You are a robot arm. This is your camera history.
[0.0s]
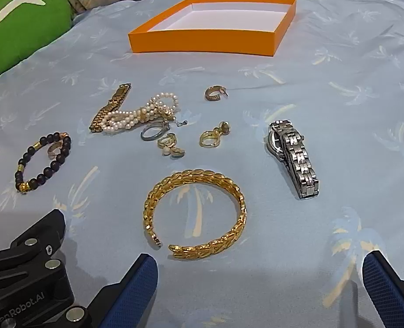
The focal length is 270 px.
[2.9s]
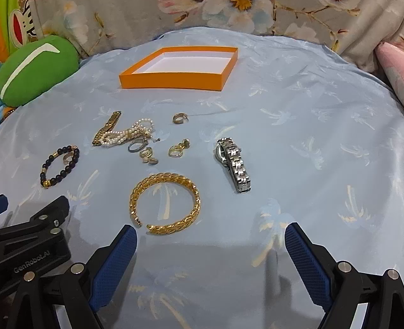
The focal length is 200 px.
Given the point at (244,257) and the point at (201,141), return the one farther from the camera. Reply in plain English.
From the camera's viewpoint, the farther of the point at (244,257) and the point at (201,141) is the point at (201,141).
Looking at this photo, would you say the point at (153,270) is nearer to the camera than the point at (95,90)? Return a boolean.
true
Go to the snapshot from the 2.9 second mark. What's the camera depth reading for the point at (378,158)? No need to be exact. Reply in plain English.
The camera is separated from the point at (378,158) by 0.18 m.
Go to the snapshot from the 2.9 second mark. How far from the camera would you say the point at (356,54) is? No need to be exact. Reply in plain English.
The distance between the lens and the point at (356,54) is 0.43 m.
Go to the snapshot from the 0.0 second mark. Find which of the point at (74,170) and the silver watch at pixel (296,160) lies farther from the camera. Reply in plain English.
Checking the point at (74,170) against the silver watch at pixel (296,160), the farther from the camera turns out to be the point at (74,170).
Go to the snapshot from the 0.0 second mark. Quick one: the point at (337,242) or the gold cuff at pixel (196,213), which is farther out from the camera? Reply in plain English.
Between the gold cuff at pixel (196,213) and the point at (337,242), the one lying at greater depth is the gold cuff at pixel (196,213).
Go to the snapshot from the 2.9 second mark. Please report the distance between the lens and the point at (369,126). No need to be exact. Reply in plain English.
Measured from the camera, the point at (369,126) is 0.25 m away.
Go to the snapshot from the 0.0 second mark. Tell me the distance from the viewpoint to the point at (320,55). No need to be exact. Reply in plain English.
The z-distance from the camera to the point at (320,55) is 0.29 m.
